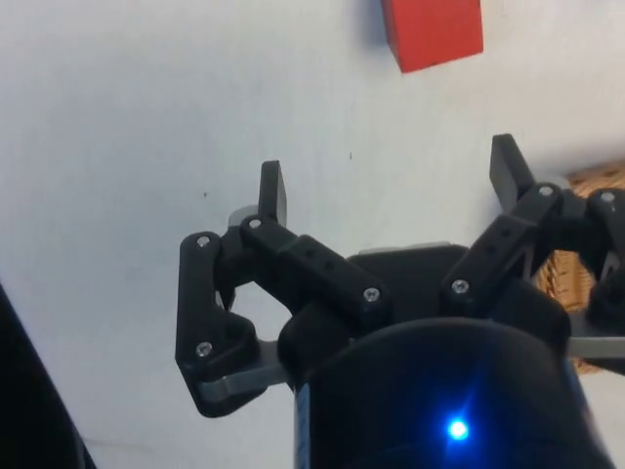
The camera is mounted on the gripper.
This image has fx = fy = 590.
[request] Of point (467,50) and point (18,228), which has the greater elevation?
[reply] It's point (467,50).
